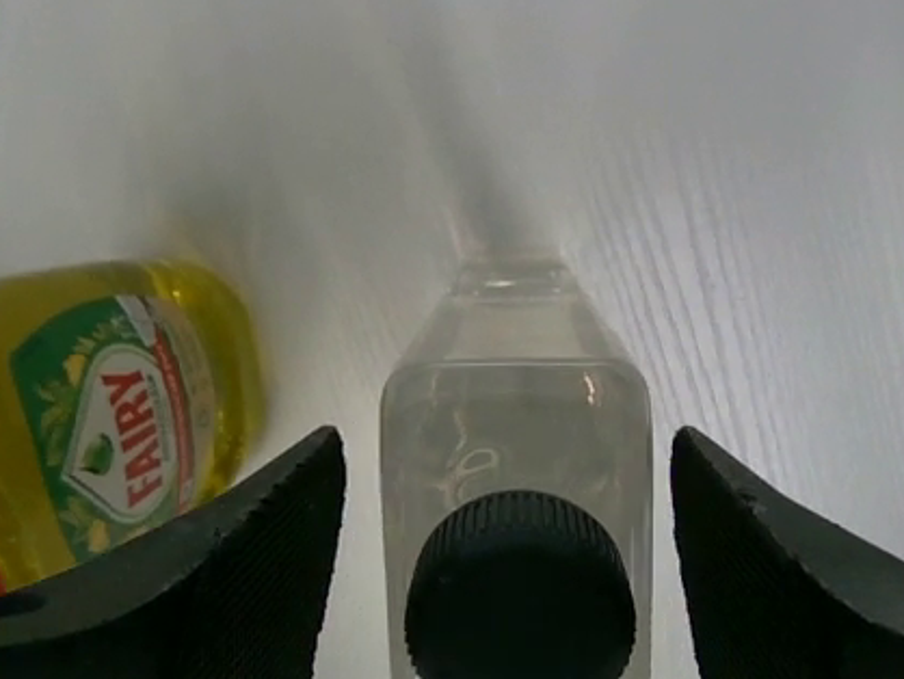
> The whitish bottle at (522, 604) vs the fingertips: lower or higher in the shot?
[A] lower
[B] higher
[A] lower
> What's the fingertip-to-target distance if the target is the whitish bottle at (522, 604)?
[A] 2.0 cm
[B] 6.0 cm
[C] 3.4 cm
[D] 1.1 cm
[C] 3.4 cm
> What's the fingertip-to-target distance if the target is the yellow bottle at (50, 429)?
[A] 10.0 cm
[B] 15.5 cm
[A] 10.0 cm
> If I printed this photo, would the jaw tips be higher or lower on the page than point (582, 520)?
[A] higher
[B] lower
[A] higher
